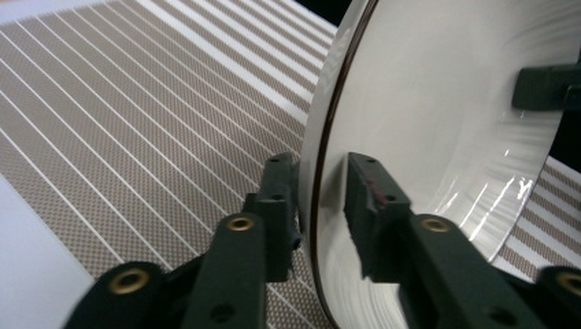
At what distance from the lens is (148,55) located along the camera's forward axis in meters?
0.220

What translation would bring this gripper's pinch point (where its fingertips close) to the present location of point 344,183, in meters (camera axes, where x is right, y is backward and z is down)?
(0.008, 0.011, 0.000)

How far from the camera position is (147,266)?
61mm

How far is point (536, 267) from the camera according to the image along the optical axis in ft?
0.613

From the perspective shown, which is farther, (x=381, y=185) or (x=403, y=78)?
(x=403, y=78)

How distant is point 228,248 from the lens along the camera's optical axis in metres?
0.062

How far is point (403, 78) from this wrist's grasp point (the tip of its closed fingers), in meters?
0.053

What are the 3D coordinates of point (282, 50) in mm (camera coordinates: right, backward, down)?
(-6, -263, -101)

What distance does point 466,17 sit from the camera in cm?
12.2

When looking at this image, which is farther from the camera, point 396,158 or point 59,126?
point 59,126

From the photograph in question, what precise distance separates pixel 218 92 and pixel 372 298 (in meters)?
0.165

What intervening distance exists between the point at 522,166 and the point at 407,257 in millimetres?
164

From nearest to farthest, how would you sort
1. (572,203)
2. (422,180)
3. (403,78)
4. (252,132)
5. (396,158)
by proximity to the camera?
1. (403,78)
2. (396,158)
3. (422,180)
4. (252,132)
5. (572,203)

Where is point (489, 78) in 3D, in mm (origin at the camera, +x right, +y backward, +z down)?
(108, -158, -46)

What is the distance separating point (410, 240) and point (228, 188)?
122 millimetres

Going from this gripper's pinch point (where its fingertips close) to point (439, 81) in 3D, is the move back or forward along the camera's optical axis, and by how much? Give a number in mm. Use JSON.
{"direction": "forward", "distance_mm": 20}

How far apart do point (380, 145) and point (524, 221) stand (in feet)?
0.530

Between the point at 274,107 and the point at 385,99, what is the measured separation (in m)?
0.115

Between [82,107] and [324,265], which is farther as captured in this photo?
[82,107]

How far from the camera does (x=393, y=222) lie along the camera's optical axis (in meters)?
0.071

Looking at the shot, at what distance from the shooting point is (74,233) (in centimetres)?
13.8

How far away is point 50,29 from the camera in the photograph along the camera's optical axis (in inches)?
8.40

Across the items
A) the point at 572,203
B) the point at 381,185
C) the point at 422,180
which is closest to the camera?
the point at 381,185

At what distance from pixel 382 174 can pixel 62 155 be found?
0.167 meters

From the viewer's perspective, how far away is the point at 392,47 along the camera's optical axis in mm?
102

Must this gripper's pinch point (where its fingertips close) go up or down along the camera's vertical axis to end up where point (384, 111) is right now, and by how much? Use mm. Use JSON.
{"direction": "up", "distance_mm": 27}

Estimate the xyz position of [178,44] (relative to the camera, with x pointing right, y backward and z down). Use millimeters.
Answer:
(-88, -235, -95)
